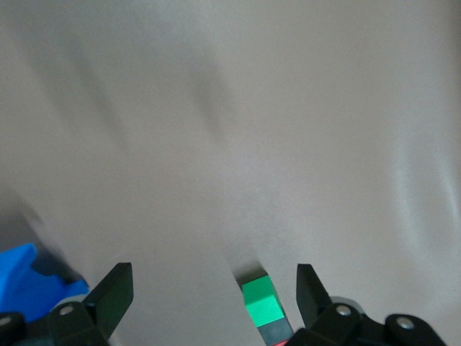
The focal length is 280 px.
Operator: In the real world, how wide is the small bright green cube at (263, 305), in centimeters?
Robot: approx. 3.5 cm
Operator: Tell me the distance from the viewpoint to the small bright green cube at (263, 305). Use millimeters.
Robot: approx. 299 mm
